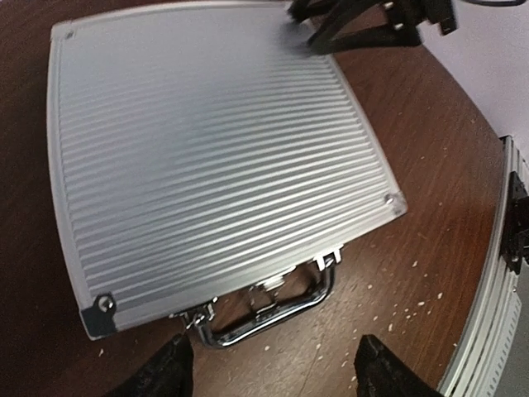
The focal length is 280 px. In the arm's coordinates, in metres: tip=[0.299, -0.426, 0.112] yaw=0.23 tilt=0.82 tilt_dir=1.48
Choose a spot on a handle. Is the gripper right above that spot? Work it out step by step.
Handle: at (283, 312)
Spot straight below the gripper: (230, 327)
Offset right in the picture ≈ 0.040 m
Offset up in the picture ≈ 0.011 m
Picture right, in the arm's axes = (cos(yaw), sin(yaw)) = (cos(0.23), sin(0.23)) = (0.974, 0.228)
Picture up, in the arm's axes = (-sin(yaw), cos(yaw)) = (-0.228, 0.974)
Move = offset right · picture right + offset up · picture up = 0.040 · (0.974, 0.228) + 0.011 · (-0.228, 0.974) = (0.036, 0.020) m
New position = tip + move = (0.299, -0.426) + (0.036, 0.020) = (0.335, -0.406) m
Length of the move = √(0.036² + 0.020²) = 0.041 m
Lined up (within 0.02 m)? 0.041 ≥ 0.02, so no
